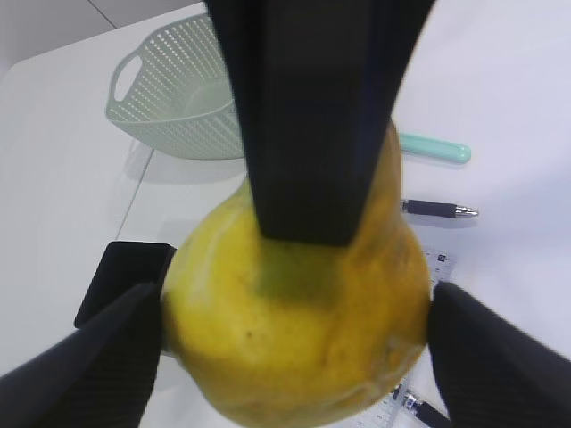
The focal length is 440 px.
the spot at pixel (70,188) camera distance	62.2 cm
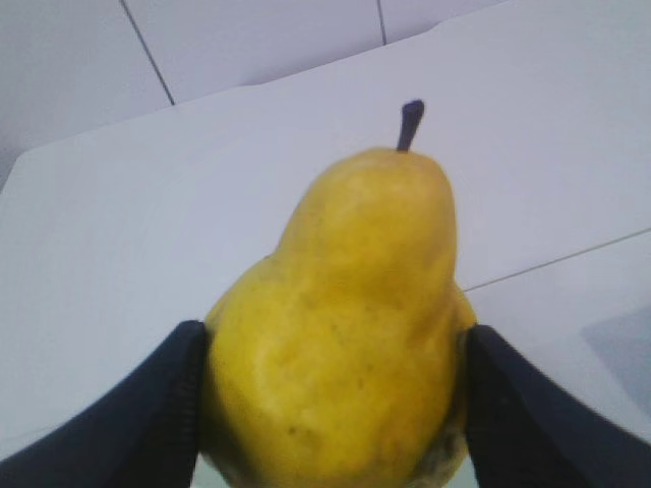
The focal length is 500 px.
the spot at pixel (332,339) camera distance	9.7 cm
